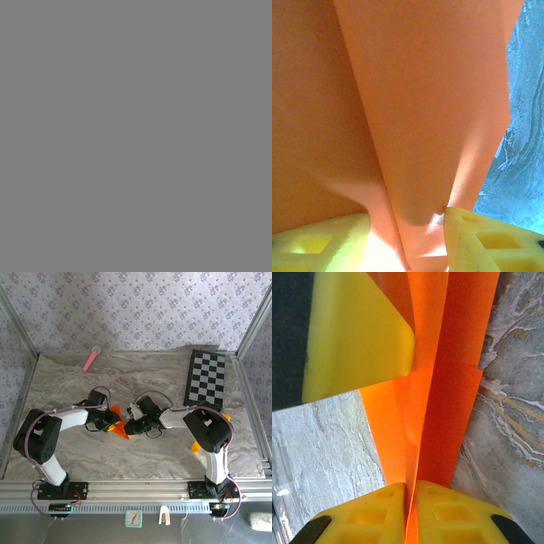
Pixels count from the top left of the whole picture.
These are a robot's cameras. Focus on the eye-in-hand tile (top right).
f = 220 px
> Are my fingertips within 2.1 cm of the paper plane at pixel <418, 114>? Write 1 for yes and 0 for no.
0
